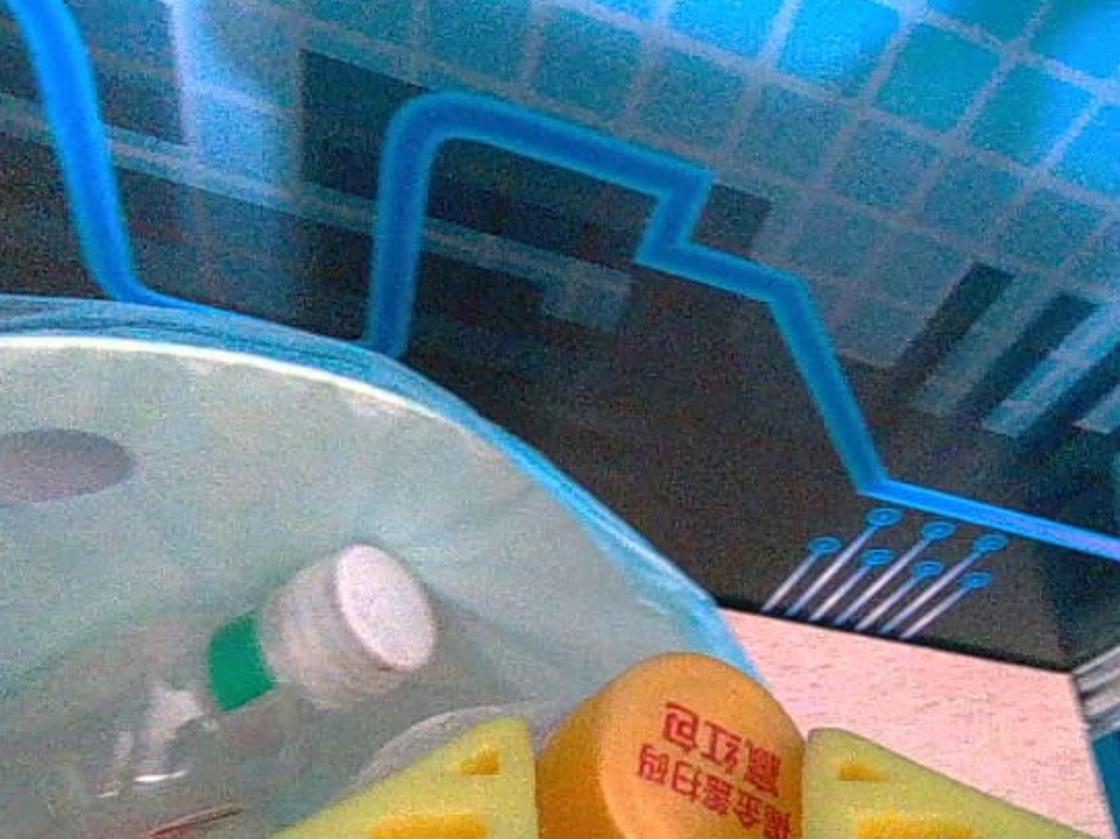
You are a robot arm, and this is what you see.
- object width the white cap at x=350, y=627: 45 mm
- the yellow cap at x=670, y=778 depth (from camera): 84 mm
- the white cap at x=350, y=627 observed depth: 209 mm
